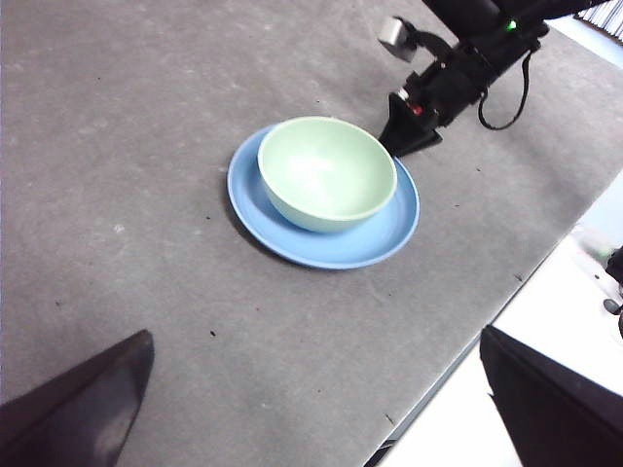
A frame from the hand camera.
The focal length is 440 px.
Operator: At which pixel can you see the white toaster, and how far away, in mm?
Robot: not visible
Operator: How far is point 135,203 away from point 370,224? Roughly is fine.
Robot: roughly 235mm
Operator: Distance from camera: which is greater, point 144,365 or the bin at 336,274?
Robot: not in view
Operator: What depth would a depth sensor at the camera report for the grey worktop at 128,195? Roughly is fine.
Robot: roughly 432mm
